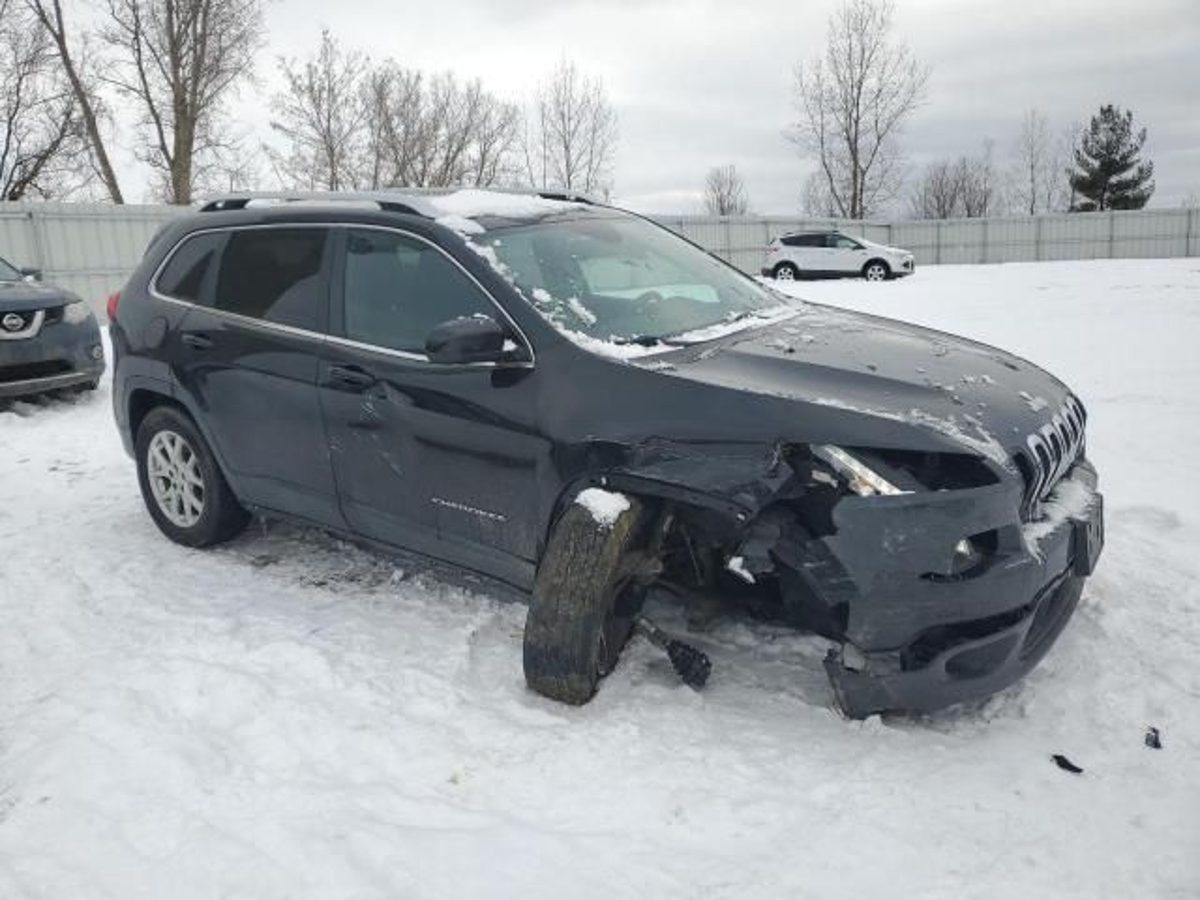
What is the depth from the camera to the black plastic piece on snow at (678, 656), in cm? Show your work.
Edge pixels: (641, 617), (703, 688)
True size across the line of sight ≈ 32.4 cm
Size in the image = √((703 − 641)² + (688 − 617)²) = 94 px
Focal length ≈ 910 px
Depth = focal length × true size ÷ size in the image = 910 × 32.4 ÷ 94 = 313.7 cm
